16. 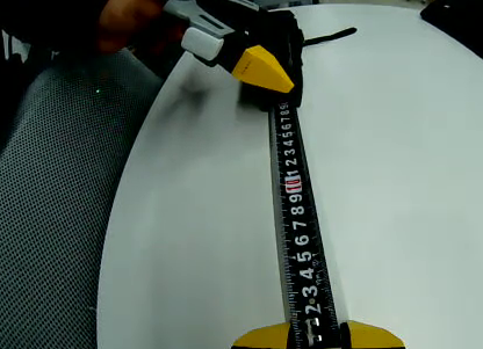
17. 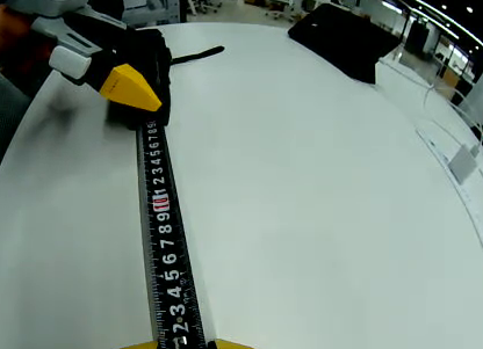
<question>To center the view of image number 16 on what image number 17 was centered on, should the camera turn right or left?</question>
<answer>right</answer>
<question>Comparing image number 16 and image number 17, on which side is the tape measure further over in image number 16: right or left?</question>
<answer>right</answer>
